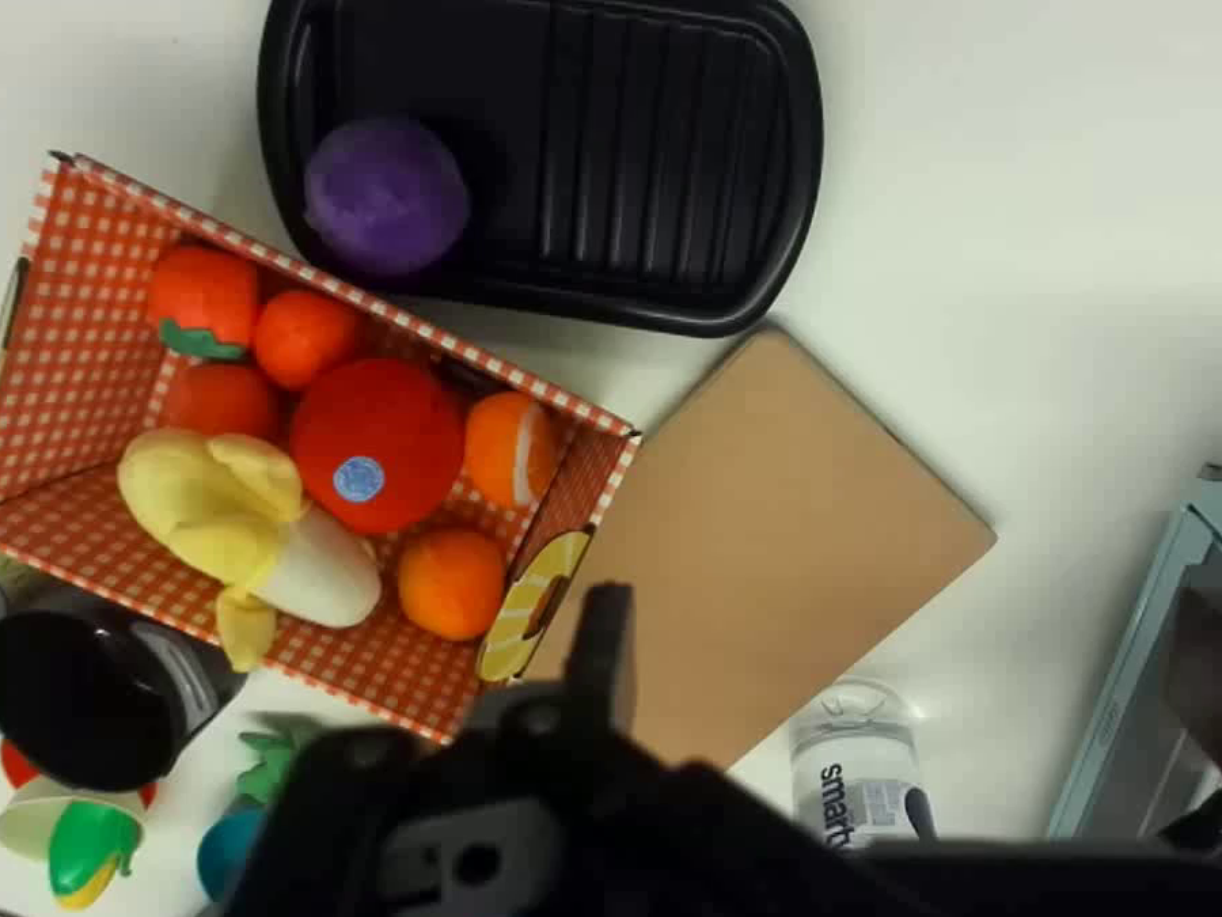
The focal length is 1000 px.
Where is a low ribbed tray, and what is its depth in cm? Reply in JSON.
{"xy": [648, 151], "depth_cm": 47.0}
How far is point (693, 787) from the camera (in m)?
0.096
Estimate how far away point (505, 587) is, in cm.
53.5
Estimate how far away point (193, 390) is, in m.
0.471
